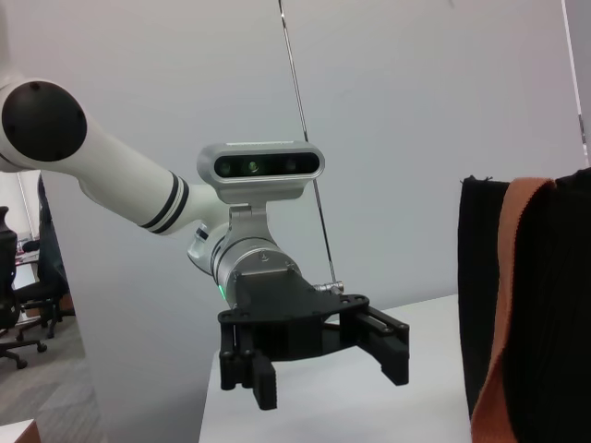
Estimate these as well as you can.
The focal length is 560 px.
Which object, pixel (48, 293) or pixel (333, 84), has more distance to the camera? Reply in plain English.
Pixel (48, 293) is more distant.
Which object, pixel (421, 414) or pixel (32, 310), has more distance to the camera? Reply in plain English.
Pixel (32, 310) is more distant.
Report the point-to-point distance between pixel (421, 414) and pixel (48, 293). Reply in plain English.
Approximately 4845 millimeters.
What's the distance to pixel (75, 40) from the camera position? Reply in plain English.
About 801 millimeters.
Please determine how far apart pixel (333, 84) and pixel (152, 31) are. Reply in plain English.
About 271 millimeters, straight-line.
